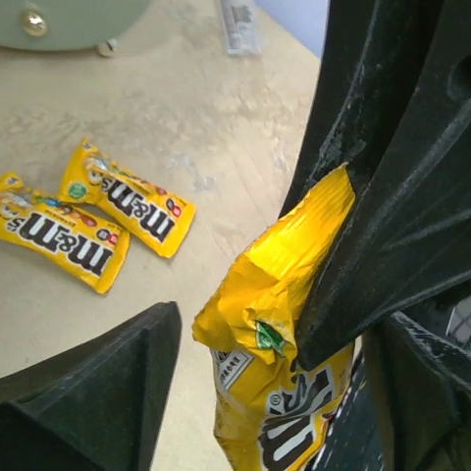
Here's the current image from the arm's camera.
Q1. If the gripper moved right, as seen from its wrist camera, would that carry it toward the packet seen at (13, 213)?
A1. no

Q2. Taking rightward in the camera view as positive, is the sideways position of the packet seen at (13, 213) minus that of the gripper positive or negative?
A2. negative

